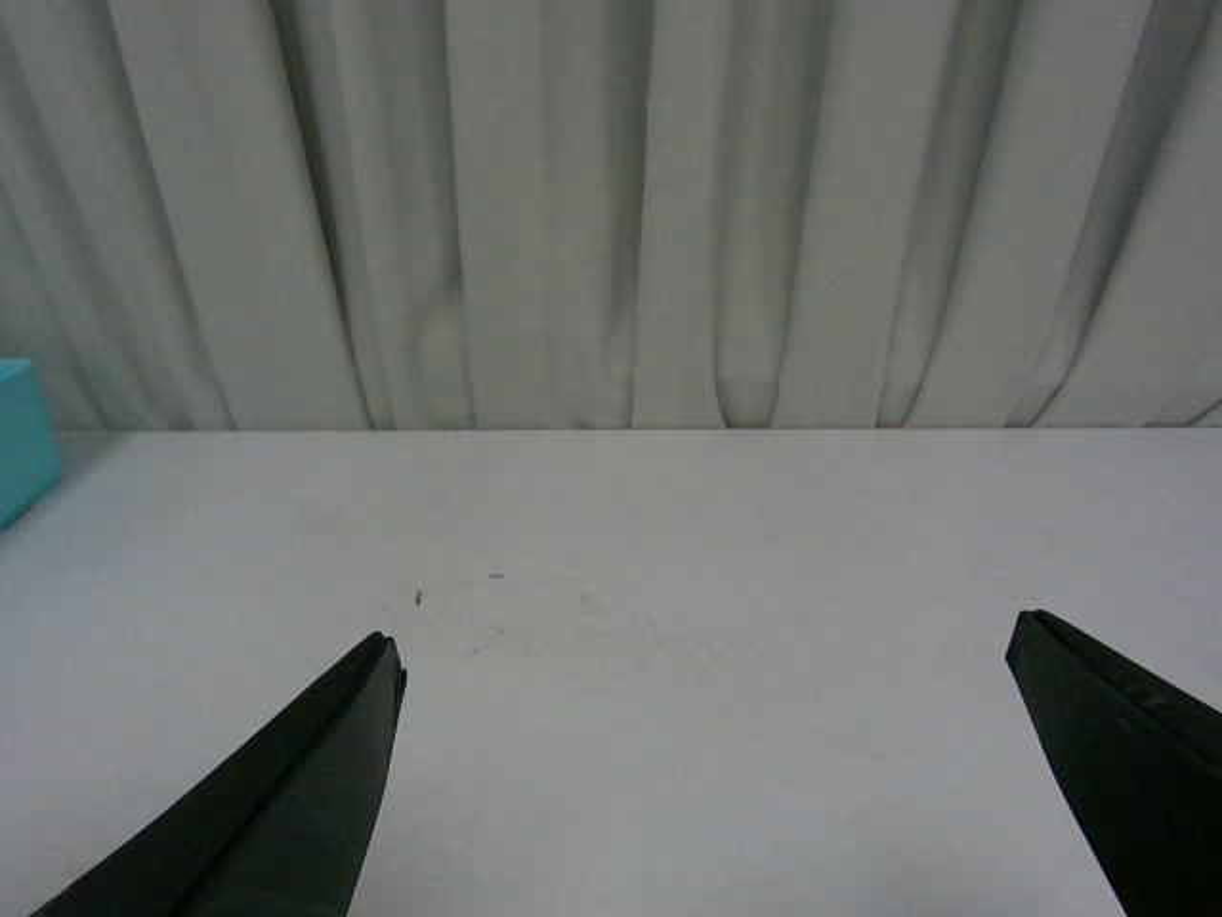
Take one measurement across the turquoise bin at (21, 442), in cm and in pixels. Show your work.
True span ~ 11.0 cm
Edges: (31, 363), (31, 505)
Span in the image = 505 - 363 = 142 px
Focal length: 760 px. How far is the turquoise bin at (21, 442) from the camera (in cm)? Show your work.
Distance from the camera = focal length * true span / span in the image = 760 * 11.0 / 142 = 58.9 cm
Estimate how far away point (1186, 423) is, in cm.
68.1
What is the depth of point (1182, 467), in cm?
64.3
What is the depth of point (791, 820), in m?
0.365
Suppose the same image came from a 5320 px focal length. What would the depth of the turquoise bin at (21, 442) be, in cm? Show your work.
Distance from the camera = focal length * true span / span in the image = 5320 * 11.0 / 142 = 412.1 cm
